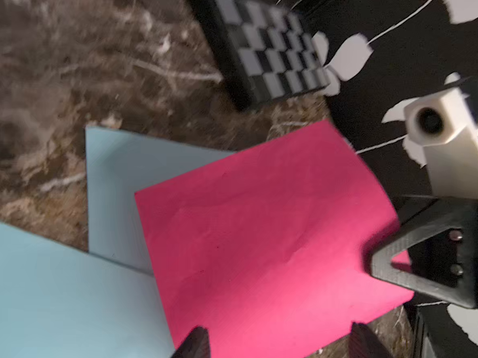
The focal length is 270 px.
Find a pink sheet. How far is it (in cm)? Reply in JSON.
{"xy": [262, 228], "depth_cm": 15.6}
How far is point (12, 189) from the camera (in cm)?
16.1
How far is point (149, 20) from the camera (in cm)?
27.4
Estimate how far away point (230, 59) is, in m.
0.323
